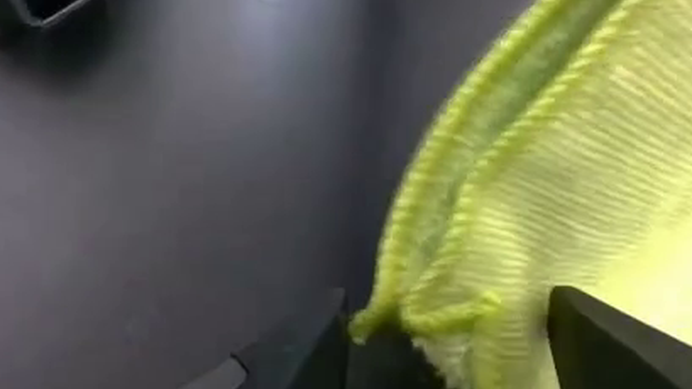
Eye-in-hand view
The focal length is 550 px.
what depth is the surface at [389, 190] at
(in centimeters) Answer in a sentence. Its depth is about 16.7 centimetres.
If I'm looking through this camera, how far away is the surface at [449, 161] (centimeters)? Answer in a sentence. The depth is 10.5 centimetres.
How far from the camera would you say the surface at [408, 274] is (centimeters)? Tell me briefly. Looks like 10.8 centimetres.
How far is the surface at [445, 168] to the surface at [674, 207] (centimeters)? Tell me briefly. Around 6.4 centimetres, point to point.
is the surface at [193, 276] closer than 24 centimetres to the camera
Answer yes or no. yes
The surface at [674, 207] or the surface at [445, 168]: which one is farther away from the camera? Answer in a sentence. The surface at [674, 207] is more distant.
Depth estimate for the surface at [63, 278], please. (in centimeters) Tell me briefly. Depth: 14.6 centimetres.
